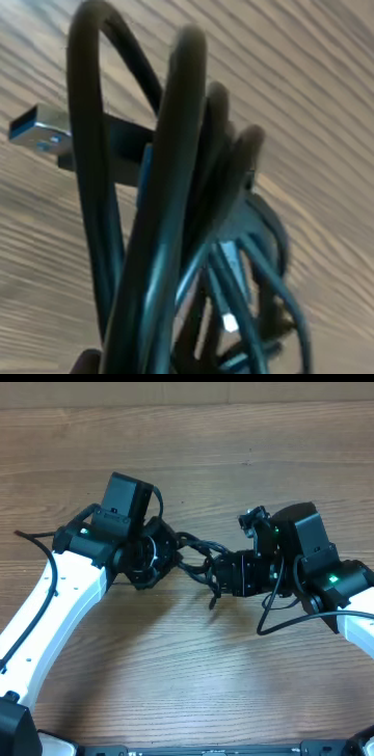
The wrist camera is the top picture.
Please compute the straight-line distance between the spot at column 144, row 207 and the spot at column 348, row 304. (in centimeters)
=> That's roughly 46.7 centimeters.
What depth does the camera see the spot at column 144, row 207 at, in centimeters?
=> Depth: 7.5 centimeters.
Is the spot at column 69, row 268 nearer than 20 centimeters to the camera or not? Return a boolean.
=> False
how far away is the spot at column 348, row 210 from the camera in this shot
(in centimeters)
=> I'd estimate 41.9 centimeters.
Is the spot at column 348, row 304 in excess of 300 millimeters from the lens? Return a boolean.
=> True
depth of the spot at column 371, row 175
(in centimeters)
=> Around 41.5 centimeters.
